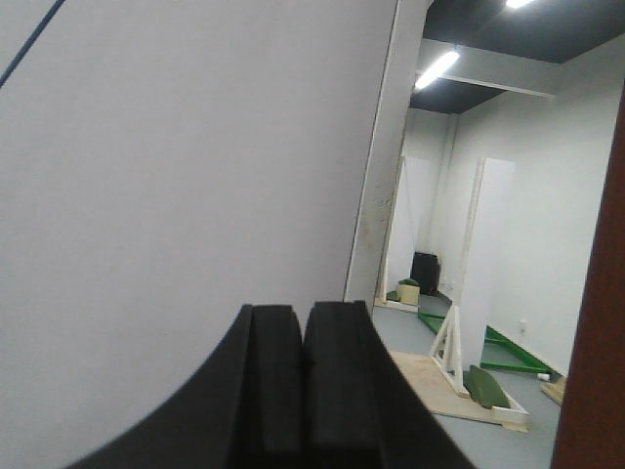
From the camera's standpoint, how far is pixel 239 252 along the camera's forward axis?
0.49 m

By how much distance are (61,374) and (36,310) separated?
69 mm

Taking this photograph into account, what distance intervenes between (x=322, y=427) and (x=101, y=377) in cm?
47.8

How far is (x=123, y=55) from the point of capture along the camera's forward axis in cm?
46.5

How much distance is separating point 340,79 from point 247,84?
9.3 cm

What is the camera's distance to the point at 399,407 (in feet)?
0.25

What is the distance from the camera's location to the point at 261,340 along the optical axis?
98 millimetres

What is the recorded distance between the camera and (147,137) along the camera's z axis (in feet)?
1.55

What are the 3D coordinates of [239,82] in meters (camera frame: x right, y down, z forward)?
(-0.060, -0.130, 0.473)

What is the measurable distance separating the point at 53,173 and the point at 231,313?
0.728 feet

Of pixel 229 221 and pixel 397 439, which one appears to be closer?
pixel 397 439

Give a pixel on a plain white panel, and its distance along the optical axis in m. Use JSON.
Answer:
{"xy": [175, 194], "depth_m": 0.478}

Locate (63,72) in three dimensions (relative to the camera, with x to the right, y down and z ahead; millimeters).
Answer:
(-226, -136, 464)

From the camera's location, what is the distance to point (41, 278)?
479 mm

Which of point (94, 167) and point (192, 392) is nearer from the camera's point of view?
point (192, 392)

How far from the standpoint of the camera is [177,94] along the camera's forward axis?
470mm

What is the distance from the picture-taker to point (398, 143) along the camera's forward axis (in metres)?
0.51
